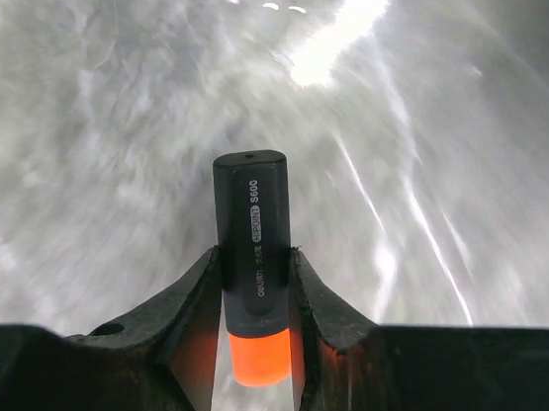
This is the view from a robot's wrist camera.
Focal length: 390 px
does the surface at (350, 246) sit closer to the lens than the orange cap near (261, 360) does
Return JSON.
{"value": false}
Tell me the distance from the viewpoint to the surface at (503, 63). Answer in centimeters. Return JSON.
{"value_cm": 17.4}
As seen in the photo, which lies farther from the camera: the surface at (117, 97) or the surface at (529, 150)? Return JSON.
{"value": "surface at (529, 150)"}
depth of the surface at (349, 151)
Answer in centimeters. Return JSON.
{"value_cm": 18.4}
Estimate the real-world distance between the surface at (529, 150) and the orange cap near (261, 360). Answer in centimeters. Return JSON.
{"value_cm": 16.3}
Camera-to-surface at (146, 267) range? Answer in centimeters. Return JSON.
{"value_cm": 19.9}
